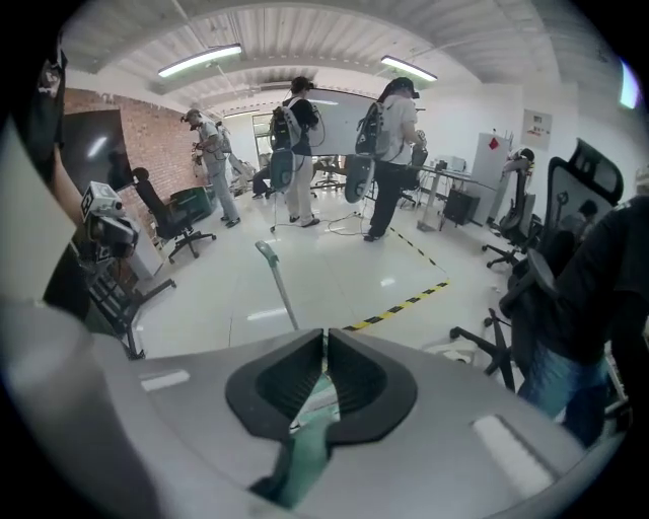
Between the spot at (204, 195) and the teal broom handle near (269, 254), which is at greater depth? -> In terms of distance to the camera, between the spot at (204, 195) and the teal broom handle near (269, 254) the larger belongs to the spot at (204, 195).
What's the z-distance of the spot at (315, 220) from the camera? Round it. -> From where the picture was taken, the spot at (315, 220) is about 199 centimetres away.
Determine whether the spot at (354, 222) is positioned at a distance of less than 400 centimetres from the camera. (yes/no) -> yes
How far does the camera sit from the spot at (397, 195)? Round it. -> In camera coordinates, the spot at (397, 195) has a depth of 134 centimetres.
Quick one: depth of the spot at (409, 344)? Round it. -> The estimated depth of the spot at (409, 344) from the camera is 75 centimetres.
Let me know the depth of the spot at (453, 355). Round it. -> The z-distance from the camera to the spot at (453, 355) is 50 centimetres.
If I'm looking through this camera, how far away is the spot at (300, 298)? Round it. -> The distance from the camera to the spot at (300, 298) comes out to 105 centimetres.
